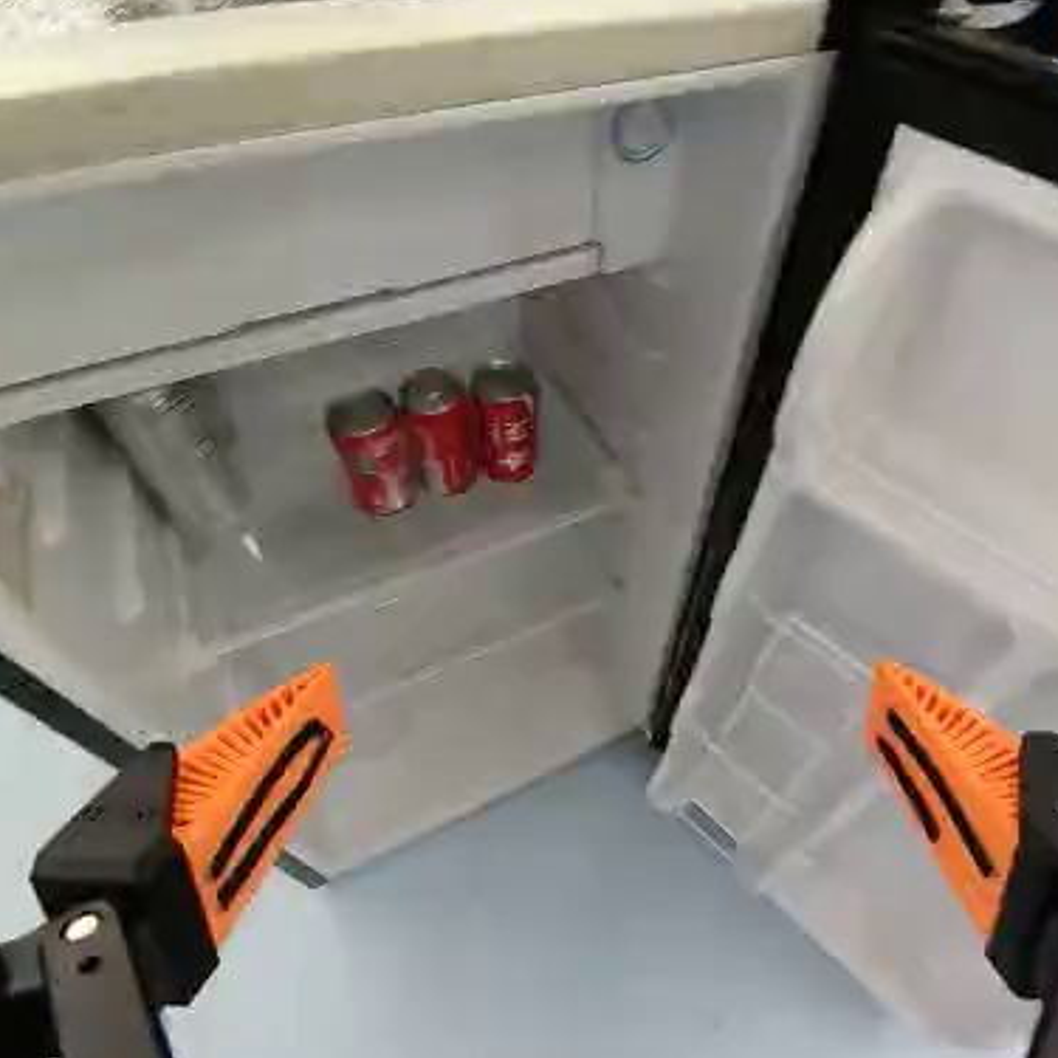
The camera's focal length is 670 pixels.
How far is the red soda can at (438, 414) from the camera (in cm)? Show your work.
Real size ≈ 11.2 cm
Endpoints: (424, 372), (464, 492)
Size in pixels = √((464 − 424)² + (492 − 372)²) = 126 px
Distance = focal length × real size / size in pixels = 670 × 11.2 / 126 = 59.6 cm
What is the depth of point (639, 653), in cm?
79.6
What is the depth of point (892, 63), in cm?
27.0
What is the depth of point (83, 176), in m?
0.200
